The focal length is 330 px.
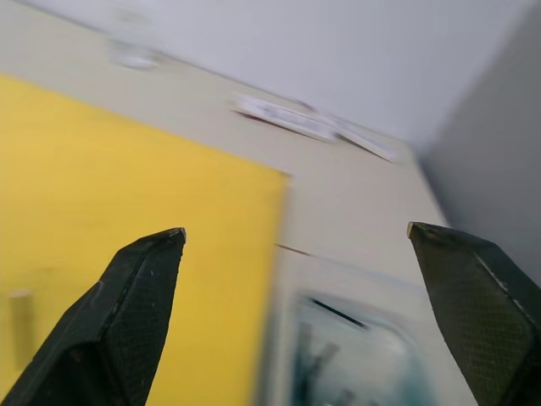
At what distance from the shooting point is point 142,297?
0.072 m

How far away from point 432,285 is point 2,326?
9.58 inches

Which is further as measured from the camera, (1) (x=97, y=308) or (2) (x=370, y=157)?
(2) (x=370, y=157)

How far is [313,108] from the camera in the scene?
66.5 cm

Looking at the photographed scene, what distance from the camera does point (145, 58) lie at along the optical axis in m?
0.545

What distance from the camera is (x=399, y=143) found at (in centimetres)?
68.3

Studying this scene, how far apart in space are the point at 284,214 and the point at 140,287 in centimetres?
31.8

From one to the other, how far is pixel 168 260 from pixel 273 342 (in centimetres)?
18.9

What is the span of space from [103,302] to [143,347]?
0.016 meters

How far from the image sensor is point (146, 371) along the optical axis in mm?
73

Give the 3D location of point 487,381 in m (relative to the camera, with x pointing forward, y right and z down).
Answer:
(0.067, 0.045, 0.037)

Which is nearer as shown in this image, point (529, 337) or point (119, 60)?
point (529, 337)

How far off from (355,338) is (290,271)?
0.081m

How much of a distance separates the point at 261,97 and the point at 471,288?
59.8cm

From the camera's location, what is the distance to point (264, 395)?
0.723ft

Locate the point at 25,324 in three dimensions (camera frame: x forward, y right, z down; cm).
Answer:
(20.8, -15.5, 7.7)

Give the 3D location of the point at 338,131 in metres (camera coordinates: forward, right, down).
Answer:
(0.607, 0.126, -0.130)

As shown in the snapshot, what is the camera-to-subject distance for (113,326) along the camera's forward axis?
0.196ft

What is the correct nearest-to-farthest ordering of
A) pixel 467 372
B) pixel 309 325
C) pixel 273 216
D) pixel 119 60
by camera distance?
pixel 467 372 → pixel 309 325 → pixel 273 216 → pixel 119 60

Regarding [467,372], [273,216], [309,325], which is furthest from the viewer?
[273,216]

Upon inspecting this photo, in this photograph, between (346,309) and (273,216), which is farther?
(273,216)

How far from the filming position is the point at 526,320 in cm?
5.8

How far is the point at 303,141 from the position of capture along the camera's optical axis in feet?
1.808
